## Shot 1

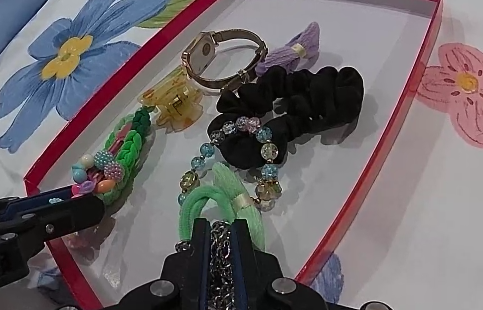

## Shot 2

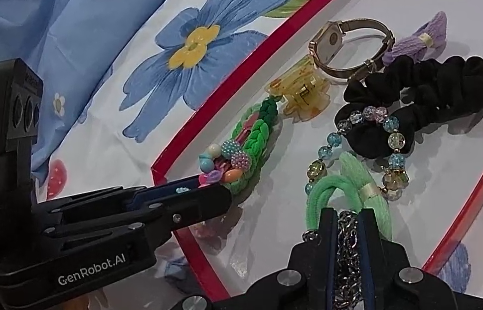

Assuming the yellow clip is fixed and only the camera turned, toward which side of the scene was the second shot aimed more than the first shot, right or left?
left
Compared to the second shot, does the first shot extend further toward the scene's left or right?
right
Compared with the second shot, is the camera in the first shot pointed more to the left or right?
right
